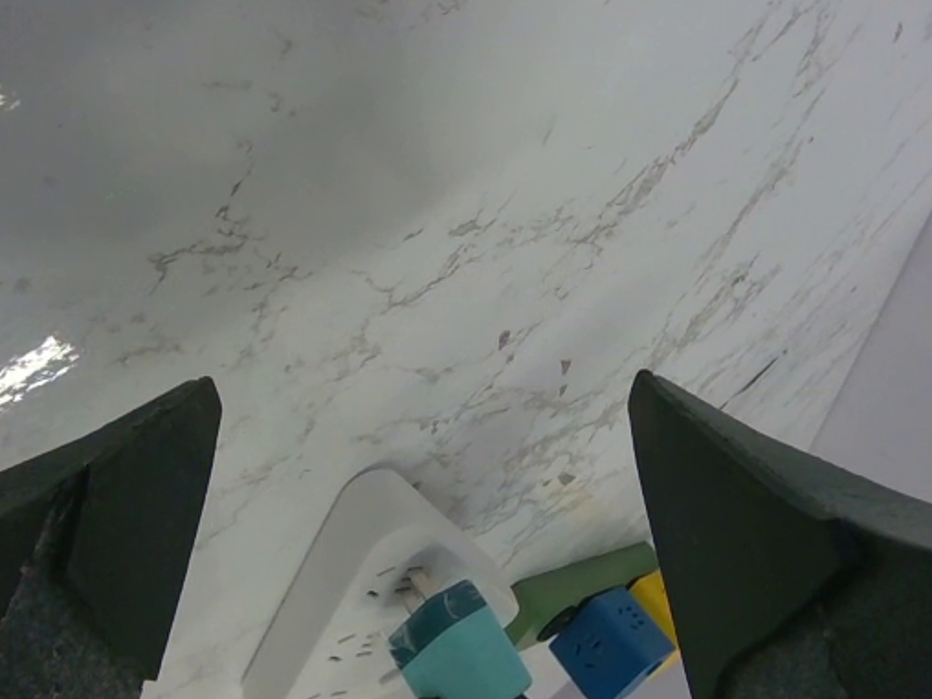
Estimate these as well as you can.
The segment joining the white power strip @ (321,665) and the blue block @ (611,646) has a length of 30.1 centimetres.
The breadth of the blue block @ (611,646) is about 7.4 centimetres.
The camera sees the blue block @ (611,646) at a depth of 52.2 centimetres.
